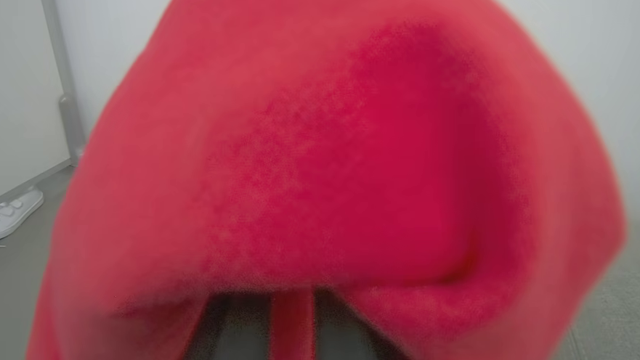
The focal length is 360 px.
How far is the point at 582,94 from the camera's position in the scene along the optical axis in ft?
1.85

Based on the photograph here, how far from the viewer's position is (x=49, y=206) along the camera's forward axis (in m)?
0.82

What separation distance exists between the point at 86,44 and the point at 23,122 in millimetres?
223

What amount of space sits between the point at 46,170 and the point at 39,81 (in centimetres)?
21.8

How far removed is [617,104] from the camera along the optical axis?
22.16 inches

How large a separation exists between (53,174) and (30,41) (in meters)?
0.34

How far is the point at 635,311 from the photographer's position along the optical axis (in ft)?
1.03

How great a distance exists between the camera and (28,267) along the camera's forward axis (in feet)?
2.19

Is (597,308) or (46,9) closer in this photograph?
(597,308)

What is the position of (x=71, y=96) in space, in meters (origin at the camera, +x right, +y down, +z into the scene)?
(-0.609, -0.203, 0.802)

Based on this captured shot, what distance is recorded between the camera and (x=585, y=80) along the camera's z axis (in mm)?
555

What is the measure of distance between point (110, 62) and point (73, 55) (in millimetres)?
109

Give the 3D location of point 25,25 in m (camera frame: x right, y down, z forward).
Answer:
(-0.612, -0.321, 0.651)

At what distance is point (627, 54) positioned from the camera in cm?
52.4

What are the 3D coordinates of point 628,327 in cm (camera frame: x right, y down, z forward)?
(23.8, 11.4, 30.4)

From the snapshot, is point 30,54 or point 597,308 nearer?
point 597,308

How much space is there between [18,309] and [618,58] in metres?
1.04

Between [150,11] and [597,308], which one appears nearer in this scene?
[597,308]

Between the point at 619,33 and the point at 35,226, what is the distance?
1.13 m

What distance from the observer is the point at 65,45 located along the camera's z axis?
74.8 cm

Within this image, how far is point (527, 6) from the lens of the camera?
0.52 metres
